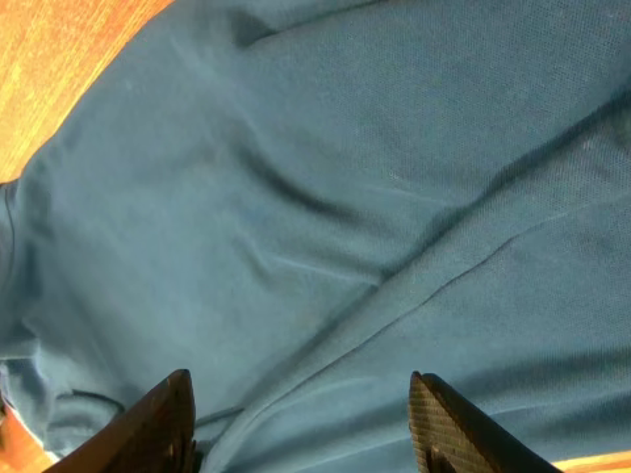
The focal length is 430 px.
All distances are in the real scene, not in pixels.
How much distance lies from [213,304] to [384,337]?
13.4 centimetres

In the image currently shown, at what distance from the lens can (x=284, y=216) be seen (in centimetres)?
26.7

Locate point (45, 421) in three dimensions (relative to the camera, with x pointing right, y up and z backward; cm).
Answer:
(-32.1, -21.9, -49.8)

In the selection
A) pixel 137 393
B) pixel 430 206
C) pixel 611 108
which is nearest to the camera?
pixel 611 108

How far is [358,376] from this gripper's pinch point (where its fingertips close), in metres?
0.195

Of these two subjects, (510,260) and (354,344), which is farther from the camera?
(354,344)

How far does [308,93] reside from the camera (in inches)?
9.27

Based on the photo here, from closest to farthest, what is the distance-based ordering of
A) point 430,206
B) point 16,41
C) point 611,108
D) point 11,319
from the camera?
point 611,108, point 430,206, point 16,41, point 11,319

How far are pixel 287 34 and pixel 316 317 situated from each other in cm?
17.1

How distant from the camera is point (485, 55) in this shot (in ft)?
0.626

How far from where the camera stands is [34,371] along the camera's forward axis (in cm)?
48.6

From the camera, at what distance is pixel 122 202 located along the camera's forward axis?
0.334 m

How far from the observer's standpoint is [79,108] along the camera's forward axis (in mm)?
324

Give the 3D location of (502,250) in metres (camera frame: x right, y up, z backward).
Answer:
(0.093, -0.007, -0.213)

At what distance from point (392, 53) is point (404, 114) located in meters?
0.030

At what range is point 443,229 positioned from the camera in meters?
0.224

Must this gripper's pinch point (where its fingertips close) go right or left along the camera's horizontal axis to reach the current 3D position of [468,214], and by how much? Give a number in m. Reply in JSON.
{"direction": "right", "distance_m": 0.078}

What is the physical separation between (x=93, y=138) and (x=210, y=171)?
4.56 inches

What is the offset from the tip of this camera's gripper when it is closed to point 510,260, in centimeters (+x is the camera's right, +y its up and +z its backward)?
(9.8, 2.2, -11.8)

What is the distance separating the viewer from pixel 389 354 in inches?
10.32

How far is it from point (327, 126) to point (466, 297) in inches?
4.69

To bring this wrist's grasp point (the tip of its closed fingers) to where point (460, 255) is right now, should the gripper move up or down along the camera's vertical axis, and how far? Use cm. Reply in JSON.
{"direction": "up", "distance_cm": 2.5}

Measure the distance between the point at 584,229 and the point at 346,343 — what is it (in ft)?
0.489

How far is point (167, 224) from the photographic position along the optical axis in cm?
31.8

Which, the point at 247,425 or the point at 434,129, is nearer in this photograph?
the point at 434,129

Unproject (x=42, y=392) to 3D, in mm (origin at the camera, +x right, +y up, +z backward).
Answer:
(-319, -182, -491)

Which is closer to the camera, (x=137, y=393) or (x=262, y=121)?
(x=262, y=121)
